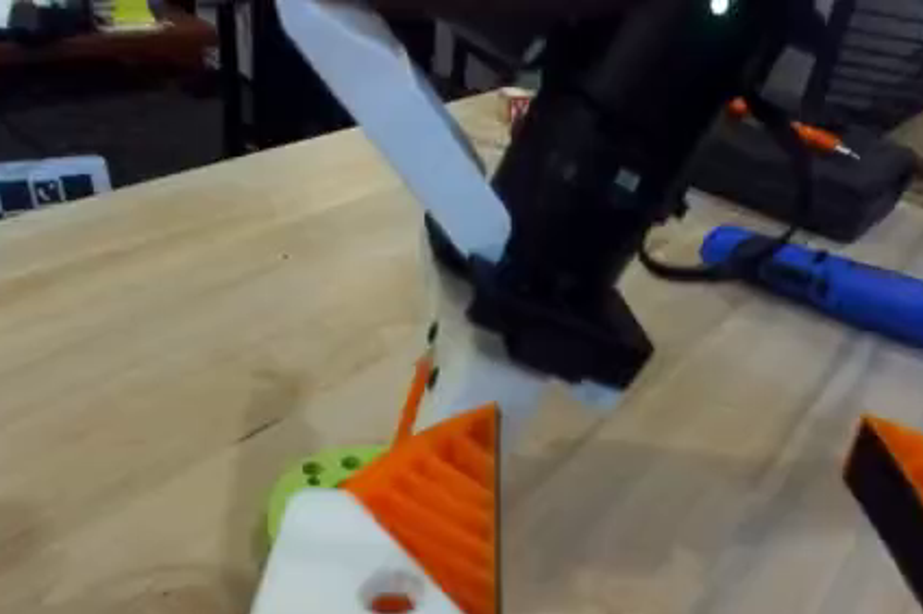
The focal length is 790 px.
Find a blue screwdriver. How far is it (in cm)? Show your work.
Pixel: (843, 288)
Edge pixels: (844, 321), (862, 263)
Apparent span = √((862 − 844)² + (321 − 263)²) = 61 px
Actual span ≈ 4.5 cm
Depth = focal length × actual span / apparent span = 790 × 4.5 / 61 = 58.3 cm
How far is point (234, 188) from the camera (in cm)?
68.2
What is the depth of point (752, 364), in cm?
55.4
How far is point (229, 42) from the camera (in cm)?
272.4
